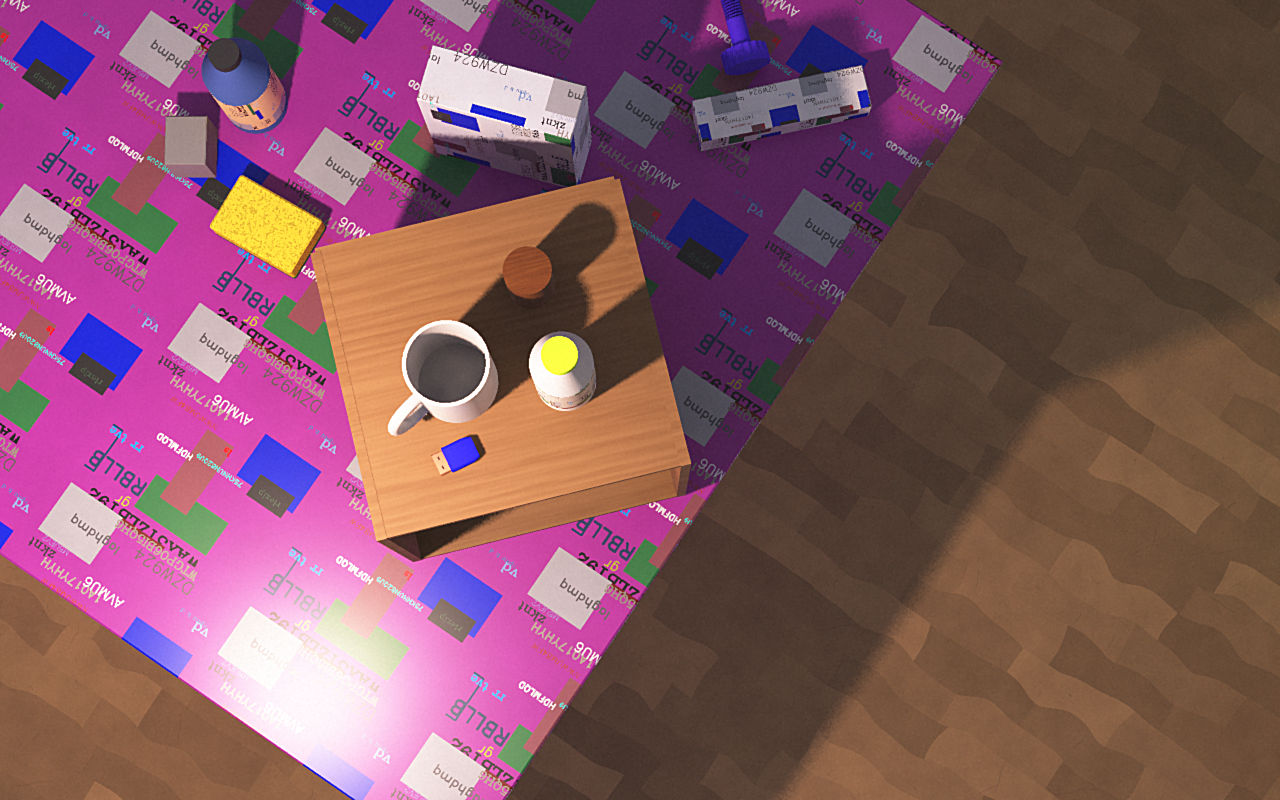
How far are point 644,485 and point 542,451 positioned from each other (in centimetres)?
30.0

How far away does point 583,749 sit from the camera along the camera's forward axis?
9.394 feet

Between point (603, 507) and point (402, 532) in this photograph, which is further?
point (603, 507)

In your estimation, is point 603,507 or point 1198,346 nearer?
point 603,507

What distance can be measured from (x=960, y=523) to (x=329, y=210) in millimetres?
1081

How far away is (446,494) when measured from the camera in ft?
6.149

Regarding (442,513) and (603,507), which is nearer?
(442,513)

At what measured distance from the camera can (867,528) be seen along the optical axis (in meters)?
2.902

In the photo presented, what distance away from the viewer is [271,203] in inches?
85.71

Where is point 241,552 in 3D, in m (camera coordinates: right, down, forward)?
(-0.400, 0.153, 2.164)

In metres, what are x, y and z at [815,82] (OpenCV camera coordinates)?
(0.178, -0.322, 2.189)

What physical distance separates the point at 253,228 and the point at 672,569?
3.058 feet

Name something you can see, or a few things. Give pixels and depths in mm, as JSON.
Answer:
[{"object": "bottle", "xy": [563, 370], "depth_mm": 1740}, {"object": "sponge", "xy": [268, 226], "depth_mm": 2174}]

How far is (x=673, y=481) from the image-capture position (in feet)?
7.042

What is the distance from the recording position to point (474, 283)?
6.232ft

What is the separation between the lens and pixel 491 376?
181.4cm

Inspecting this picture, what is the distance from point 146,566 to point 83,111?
476mm

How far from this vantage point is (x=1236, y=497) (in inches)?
114.40
